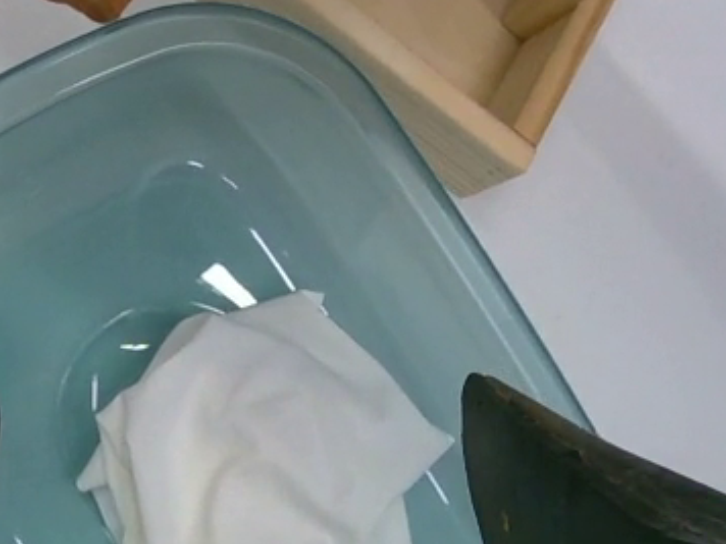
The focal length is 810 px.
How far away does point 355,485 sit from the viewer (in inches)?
12.91

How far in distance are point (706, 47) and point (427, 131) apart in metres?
0.236

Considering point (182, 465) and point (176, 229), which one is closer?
point (182, 465)

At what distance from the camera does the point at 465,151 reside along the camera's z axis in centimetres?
39.2

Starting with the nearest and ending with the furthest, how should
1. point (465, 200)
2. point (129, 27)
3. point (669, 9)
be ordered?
point (129, 27)
point (465, 200)
point (669, 9)

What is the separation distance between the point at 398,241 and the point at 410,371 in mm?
82

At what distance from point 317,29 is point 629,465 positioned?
29.5 centimetres

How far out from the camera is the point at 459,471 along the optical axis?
1.328 ft

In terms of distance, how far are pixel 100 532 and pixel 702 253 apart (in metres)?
0.372

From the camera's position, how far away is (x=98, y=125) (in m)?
0.307

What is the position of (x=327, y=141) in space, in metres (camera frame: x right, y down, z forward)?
(-0.015, -0.053, 0.332)

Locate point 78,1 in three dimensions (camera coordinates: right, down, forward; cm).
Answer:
(-8.7, -8.3, 24.0)

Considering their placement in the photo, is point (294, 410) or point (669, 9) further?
point (669, 9)

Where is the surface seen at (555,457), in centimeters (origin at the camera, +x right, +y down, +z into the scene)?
(2.4, 2.3, 10.5)

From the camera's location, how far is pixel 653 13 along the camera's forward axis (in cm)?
51.3

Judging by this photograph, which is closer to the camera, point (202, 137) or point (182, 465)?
point (182, 465)

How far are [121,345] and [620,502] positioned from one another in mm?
287

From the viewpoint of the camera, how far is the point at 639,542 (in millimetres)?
83

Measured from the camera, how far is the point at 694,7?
528mm

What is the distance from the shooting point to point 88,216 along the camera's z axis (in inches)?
13.54

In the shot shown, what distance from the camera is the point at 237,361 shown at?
0.328 meters

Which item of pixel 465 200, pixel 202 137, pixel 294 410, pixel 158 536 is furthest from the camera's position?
pixel 465 200

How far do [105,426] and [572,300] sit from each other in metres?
0.263
